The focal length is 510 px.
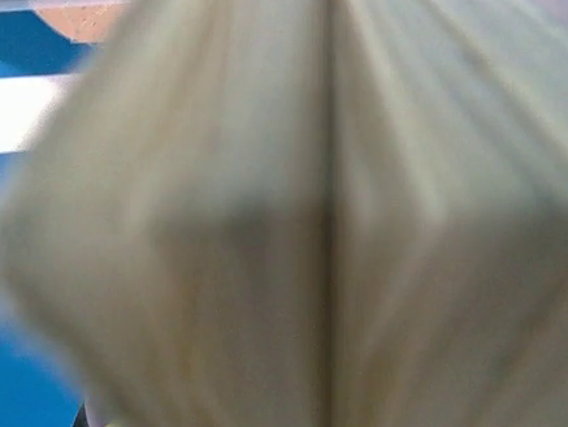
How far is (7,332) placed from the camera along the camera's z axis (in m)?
0.749

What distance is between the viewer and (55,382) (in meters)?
0.743

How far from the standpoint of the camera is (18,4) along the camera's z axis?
754mm

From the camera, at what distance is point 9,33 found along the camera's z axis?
761mm

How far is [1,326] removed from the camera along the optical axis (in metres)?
0.749

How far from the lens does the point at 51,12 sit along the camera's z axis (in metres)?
0.756

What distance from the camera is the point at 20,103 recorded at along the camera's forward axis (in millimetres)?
758

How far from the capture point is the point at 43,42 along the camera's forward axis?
75.7cm
